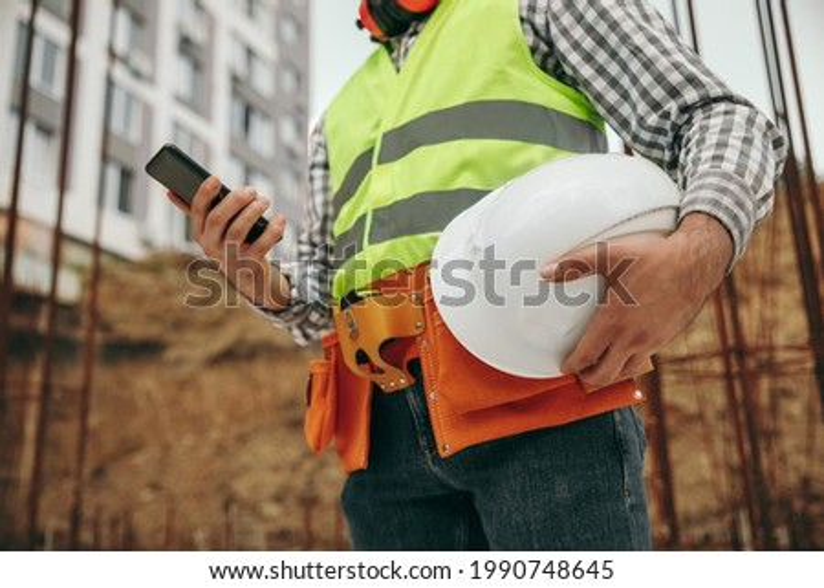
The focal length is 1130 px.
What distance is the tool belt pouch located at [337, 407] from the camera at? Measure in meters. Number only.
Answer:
1.33
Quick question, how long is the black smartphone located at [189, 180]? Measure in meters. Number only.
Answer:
0.14
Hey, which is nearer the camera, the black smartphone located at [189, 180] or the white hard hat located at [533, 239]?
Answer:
white hard hat
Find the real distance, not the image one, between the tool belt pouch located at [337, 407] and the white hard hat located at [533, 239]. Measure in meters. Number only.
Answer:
0.39
